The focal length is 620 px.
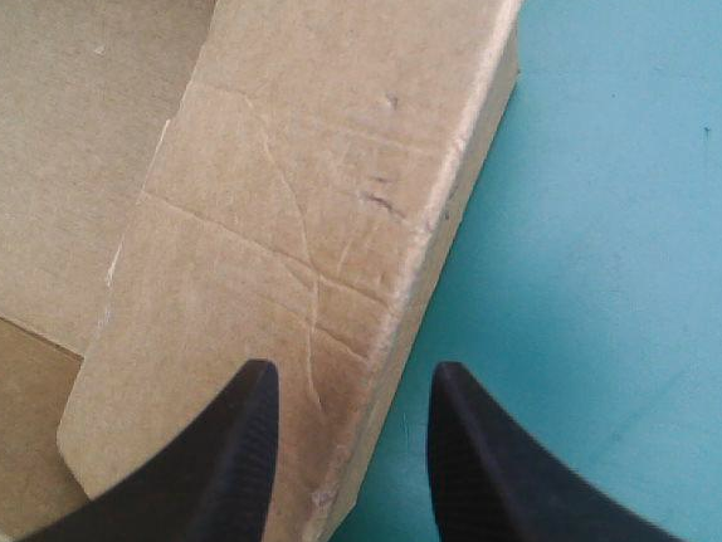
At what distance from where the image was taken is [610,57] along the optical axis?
0.234 metres

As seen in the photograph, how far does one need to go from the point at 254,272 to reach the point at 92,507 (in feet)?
0.330

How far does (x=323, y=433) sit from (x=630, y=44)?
18.4cm

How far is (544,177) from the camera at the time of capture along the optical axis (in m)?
0.241

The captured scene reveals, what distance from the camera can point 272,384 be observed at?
0.367 feet

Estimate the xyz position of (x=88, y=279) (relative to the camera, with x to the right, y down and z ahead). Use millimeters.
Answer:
(-124, 4, 282)

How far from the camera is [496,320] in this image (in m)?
0.246

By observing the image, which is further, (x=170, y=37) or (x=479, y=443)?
(x=170, y=37)

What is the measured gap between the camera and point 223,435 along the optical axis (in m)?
0.089

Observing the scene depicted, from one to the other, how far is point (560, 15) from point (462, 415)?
196 mm

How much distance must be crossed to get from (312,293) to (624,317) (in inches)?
5.24

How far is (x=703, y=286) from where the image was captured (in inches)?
8.95

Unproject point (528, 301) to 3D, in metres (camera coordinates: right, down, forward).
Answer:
(0.065, 0.012, 0.243)

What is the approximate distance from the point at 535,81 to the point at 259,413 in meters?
0.190

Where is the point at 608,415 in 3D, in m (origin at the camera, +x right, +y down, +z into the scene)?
(0.091, 0.053, 0.236)

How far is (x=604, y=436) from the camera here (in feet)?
0.774

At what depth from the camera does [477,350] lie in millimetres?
247

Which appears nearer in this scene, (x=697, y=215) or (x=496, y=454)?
(x=496, y=454)

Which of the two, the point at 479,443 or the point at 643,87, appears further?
the point at 643,87

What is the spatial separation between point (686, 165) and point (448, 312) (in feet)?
0.333

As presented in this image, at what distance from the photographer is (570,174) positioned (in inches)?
9.38
